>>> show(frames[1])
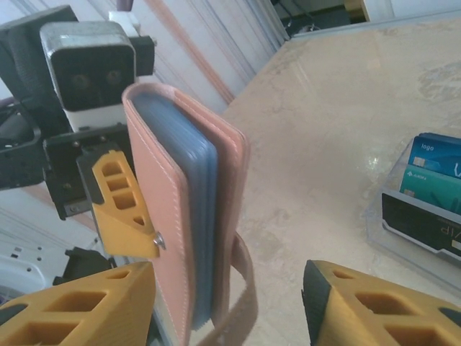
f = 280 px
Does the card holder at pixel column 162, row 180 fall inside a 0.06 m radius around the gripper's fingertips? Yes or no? yes
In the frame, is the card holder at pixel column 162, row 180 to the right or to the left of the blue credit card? left
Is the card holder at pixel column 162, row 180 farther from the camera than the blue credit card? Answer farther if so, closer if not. closer
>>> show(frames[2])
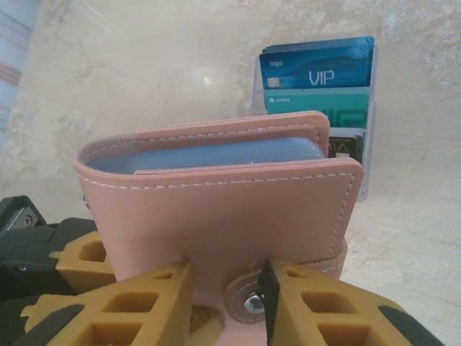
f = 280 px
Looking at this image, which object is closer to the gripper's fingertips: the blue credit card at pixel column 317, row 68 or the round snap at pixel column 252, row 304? round snap
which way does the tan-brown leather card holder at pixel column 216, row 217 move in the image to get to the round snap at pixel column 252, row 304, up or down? down
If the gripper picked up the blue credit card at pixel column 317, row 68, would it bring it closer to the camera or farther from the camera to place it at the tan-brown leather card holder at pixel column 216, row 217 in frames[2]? closer
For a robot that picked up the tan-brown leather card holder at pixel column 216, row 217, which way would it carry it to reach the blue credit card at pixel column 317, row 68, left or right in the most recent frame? right
